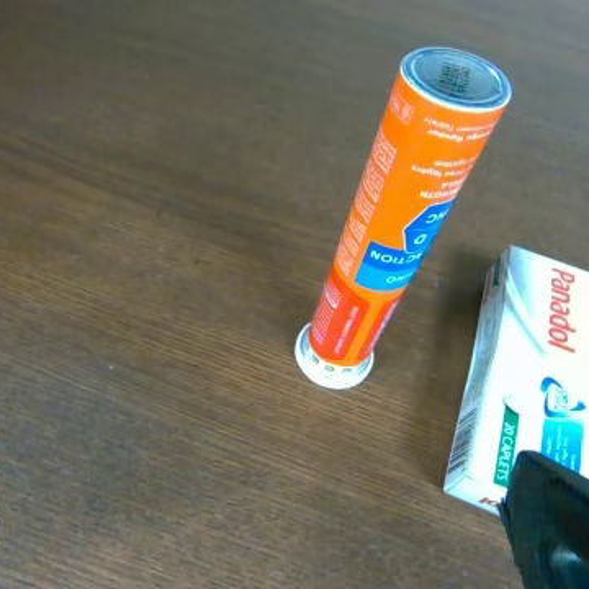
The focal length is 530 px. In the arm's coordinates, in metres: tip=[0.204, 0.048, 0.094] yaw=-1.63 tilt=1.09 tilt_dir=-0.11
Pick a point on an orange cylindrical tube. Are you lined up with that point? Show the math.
Orange cylindrical tube: at (452, 90)
Where the gripper would land if it went straight down: (219, 580)
Offset right in the image ≈ 0.047 m
Offset up in the image ≈ 0.088 m
Image right, in the arm's axes = (cos(yaw), sin(yaw)) = (cos(-1.63), sin(-1.63)) = (-0.059, -0.998)
Image up, in the arm's axes = (-sin(yaw), cos(yaw)) = (0.998, -0.059)
Move = offset right × image right + offset up × image up = 0.047 × (-0.059, -0.998) + 0.088 × (0.998, -0.059) = (0.085, -0.052) m
Goal = tip + move = (0.204, 0.048) + (0.085, -0.052) = (0.289, -0.004) m
Distance to move = √(0.085² + (-0.052)²) = 0.100 m
Lined up (within 0.02 m)? 0.100 ≥ 0.02, so no
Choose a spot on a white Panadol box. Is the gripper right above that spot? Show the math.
White Panadol box: at (539, 403)
Where the gripper would land if it went straight down: (219, 580)
Offset right in the image ≈ 0.120 m
Offset up in the image ≈ 0.059 m
Image right, in the arm's axes = (cos(yaw), sin(yaw)) = (cos(-1.63), sin(-1.63)) = (-0.059, -0.998)
Image up, in the arm's axes = (-sin(yaw), cos(yaw)) = (0.998, -0.059)
Move = offset right × image right + offset up × image up = 0.120 × (-0.059, -0.998) + 0.059 × (0.998, -0.059) = (0.052, -0.123) m
Goal = tip + move = (0.204, 0.048) + (0.052, -0.123) = (0.256, -0.075) m
Distance to move = √(0.052² + (-0.123)²) = 0.134 m
Lined up (within 0.02 m)? 0.134 ≥ 0.02, so no
